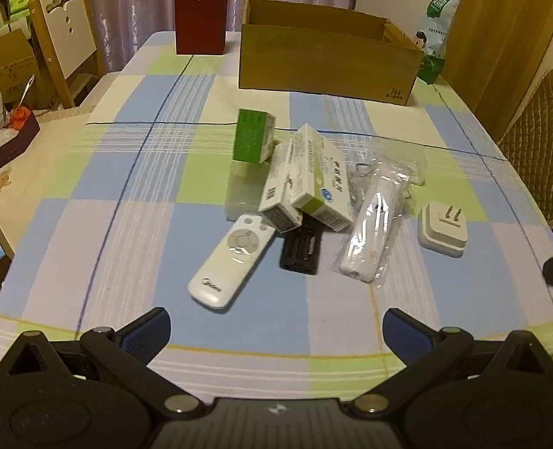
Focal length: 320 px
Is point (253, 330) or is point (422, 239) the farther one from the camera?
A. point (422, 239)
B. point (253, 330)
A
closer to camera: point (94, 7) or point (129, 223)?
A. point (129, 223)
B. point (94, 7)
A
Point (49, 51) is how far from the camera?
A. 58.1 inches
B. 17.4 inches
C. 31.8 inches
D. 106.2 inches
C
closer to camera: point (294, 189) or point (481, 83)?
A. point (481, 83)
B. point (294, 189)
B
